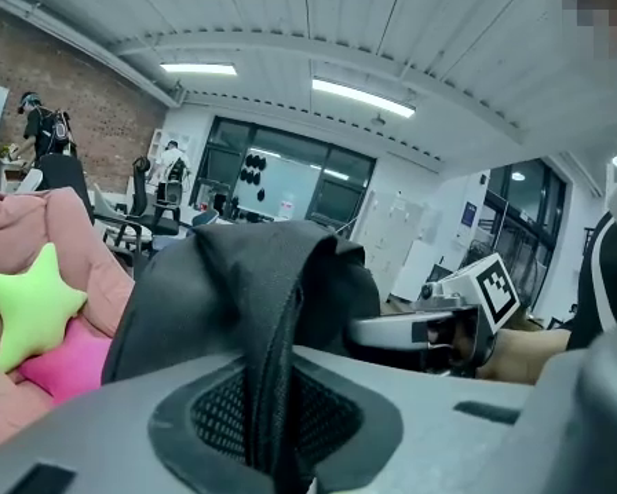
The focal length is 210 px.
Is it the case that the black strap at column 270, row 376 lies farther from the camera than the surface at column 251, row 94? (yes/no) No.
Between the surface at column 320, row 69 and the black strap at column 270, row 376, what's the distance? 338 cm.
how far is the surface at column 441, row 160 from the surface at column 102, row 190 in real life 691 cm.
Depth of the surface at column 441, row 160 from the viewer? 397 cm.
If you stretched a string from the surface at column 427, row 200 straight to the surface at column 424, row 147, how long would it be? 104 cm.
Which of these two is further from the camera: the surface at column 320, row 69, the surface at column 424, row 147? The surface at column 424, row 147.
Who's farther from the camera here, the surface at column 210, row 90 or the surface at column 102, row 190? The surface at column 210, row 90.
